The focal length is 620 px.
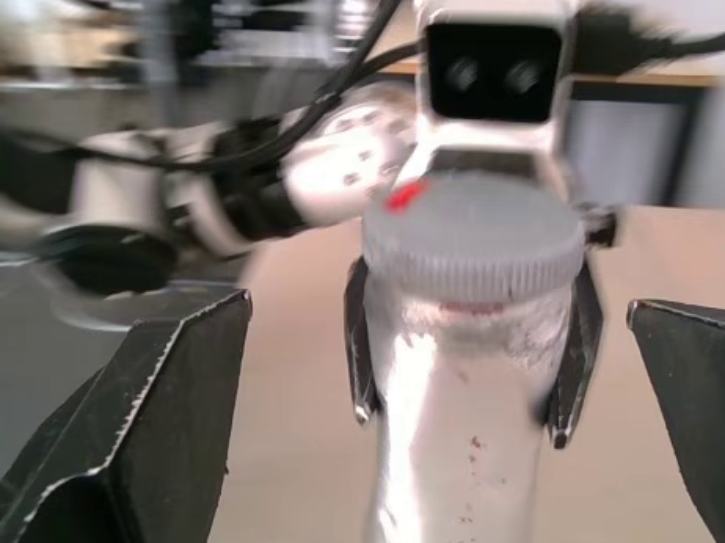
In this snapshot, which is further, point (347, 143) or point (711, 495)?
point (347, 143)

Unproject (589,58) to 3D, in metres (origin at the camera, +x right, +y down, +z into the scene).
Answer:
(0.069, -0.064, 0.181)

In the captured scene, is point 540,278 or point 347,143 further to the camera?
point 347,143

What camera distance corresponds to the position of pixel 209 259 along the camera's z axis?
0.328 metres

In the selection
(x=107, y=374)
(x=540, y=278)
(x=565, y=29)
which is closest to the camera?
(x=107, y=374)

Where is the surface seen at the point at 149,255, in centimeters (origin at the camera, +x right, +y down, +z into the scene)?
(-10.3, -0.8, 30.6)

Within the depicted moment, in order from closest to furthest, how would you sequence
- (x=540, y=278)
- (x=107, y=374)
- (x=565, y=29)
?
(x=107, y=374)
(x=540, y=278)
(x=565, y=29)

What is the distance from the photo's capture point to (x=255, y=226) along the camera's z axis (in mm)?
308

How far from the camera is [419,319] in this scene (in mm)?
115

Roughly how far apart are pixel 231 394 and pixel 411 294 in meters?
0.037

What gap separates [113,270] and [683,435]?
0.277 m

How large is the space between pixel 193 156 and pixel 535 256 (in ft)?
0.767

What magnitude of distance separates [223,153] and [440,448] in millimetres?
216

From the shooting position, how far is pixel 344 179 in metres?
0.289

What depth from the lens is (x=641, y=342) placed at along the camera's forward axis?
0.324ft

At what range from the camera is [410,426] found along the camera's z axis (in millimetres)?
128

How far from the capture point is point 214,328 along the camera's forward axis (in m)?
0.087

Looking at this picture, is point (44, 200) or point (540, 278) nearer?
point (540, 278)

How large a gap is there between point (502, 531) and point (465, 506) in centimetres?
1.3

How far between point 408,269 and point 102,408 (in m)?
0.058

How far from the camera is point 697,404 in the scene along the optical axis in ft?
0.276

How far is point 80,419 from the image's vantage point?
6.5cm

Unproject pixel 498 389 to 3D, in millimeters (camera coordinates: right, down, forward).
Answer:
(27, 23, 121)
